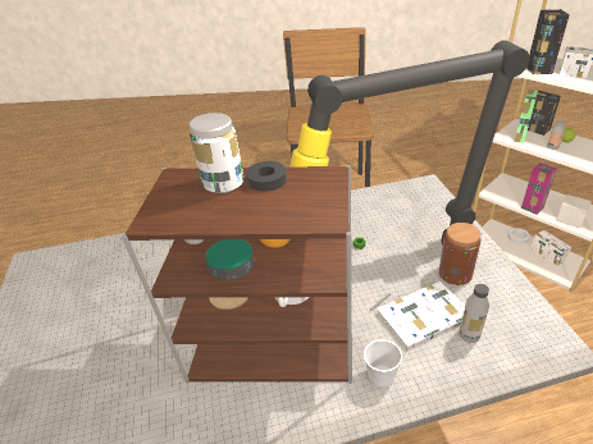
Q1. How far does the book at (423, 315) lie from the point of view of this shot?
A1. 1034 millimeters

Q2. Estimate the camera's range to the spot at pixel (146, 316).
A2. 1135 millimeters

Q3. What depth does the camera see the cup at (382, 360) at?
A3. 942 millimeters

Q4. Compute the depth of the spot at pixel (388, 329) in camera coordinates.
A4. 1030 millimeters

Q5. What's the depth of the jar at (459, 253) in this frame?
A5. 1055 millimeters

